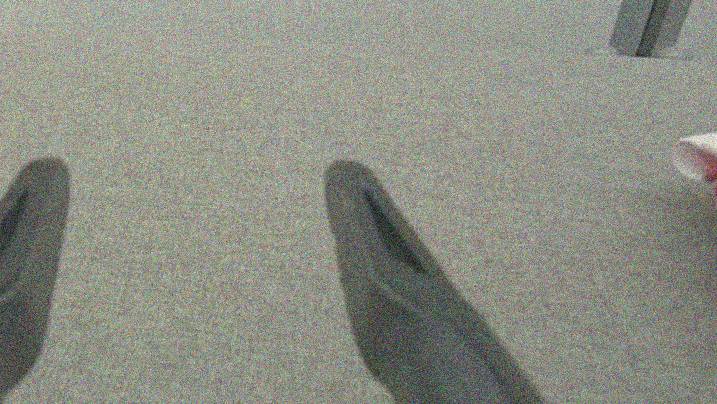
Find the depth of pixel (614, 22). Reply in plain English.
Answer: The depth is 71.3 cm.
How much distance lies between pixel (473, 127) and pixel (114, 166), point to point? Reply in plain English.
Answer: Approximately 16.7 cm.
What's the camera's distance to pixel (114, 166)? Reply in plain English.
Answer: Estimated at 28.3 cm.
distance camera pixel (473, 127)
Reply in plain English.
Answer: 33.4 cm or so.
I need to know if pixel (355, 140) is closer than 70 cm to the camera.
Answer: Yes.
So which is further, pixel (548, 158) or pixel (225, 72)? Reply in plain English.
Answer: Pixel (225, 72), by depth.
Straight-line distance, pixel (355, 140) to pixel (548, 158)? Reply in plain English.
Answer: About 8.2 cm, straight-line.
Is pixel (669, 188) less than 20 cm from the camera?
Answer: No.
